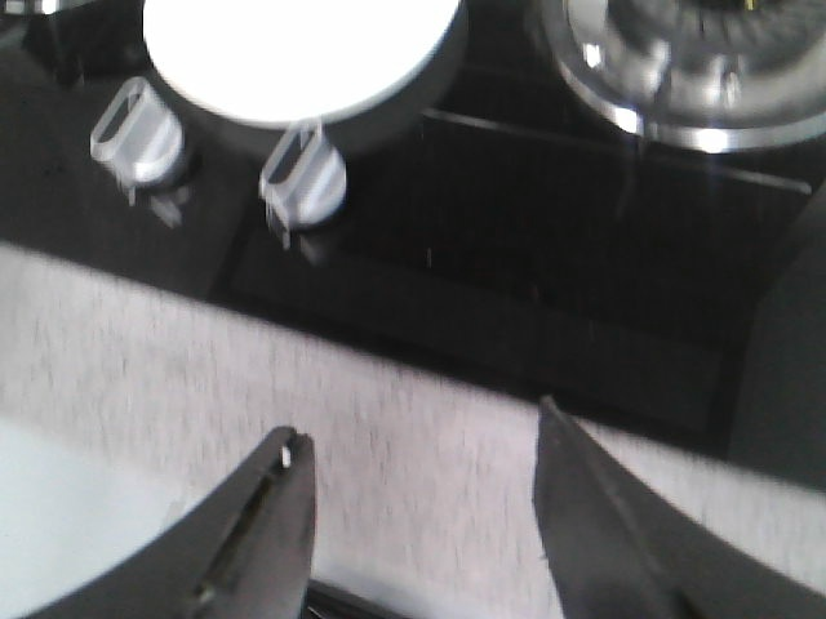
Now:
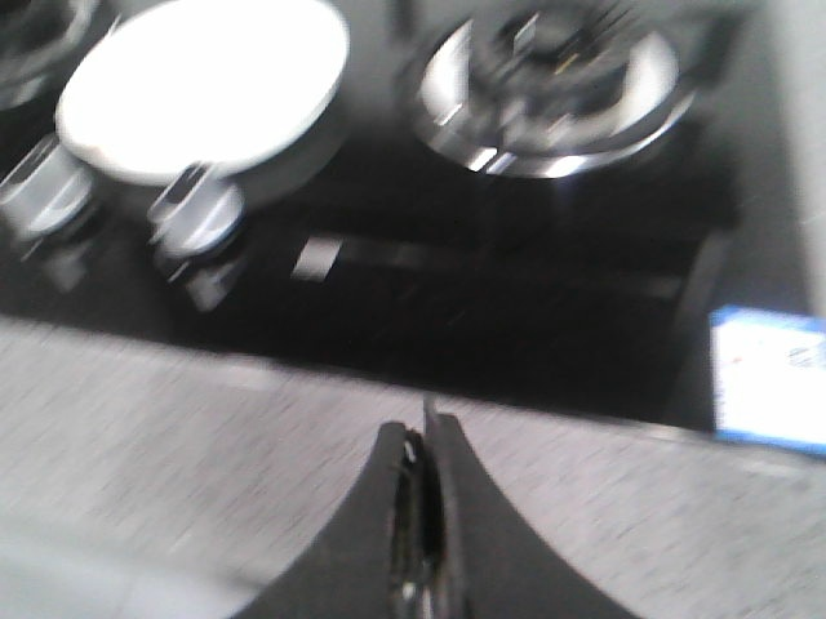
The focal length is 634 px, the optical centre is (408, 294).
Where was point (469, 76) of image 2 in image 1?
[619, 10]
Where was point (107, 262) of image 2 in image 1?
[208, 219]
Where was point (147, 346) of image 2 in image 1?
[255, 325]
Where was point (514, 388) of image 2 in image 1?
[639, 424]
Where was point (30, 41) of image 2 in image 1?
out of view
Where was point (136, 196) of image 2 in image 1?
[232, 138]
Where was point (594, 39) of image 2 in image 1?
out of view
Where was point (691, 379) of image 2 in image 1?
out of view
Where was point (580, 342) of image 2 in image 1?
[719, 376]
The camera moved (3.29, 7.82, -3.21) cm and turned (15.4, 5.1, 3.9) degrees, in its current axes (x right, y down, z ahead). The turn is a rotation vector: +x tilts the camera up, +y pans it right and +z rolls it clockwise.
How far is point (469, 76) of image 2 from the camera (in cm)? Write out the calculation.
Same point in image 1: (619, 10)
Lens distortion: small
Without the rotation = (619, 10) rotated by (-15.4, -5.1, -3.9) degrees = (532, 190)
Shift in y = 190 - 76 = 114 px
Pixels from centre = 190 - 294 = -104 px
Depth = (focal length * move down - pixels from centre * move ahead) / shift = (634 * 7.82 - (-104) * (-3.21)) / 114 = (4957.88 - 333.84) / 114 = 4624.04 / 114 = 40.6 cm
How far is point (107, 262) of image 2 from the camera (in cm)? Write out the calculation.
Same point in image 1: (208, 219)
Lens distortion: small
Without the rotation = (208, 219) rotated by (-15.4, -5.1, -3.9) degrees = (143, 407)
Shift in y = 407 - 262 = 145 px
Pixels from centre = 407 - 294 = 113 px
Depth = (focal length * move down - pixels from centre * move ahead) / shift = (634 * 7.82 - 113 * (-3.21)) / 145 = (4957.88 - (-362.73)) / 145 = 5320.61 / 145 = 36.7 cm
